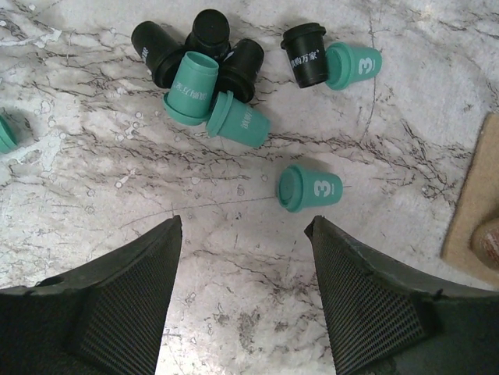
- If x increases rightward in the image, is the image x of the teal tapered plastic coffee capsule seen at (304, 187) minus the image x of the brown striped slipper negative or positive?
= negative
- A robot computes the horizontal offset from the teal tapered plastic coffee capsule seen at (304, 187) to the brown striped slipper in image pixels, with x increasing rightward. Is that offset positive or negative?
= positive
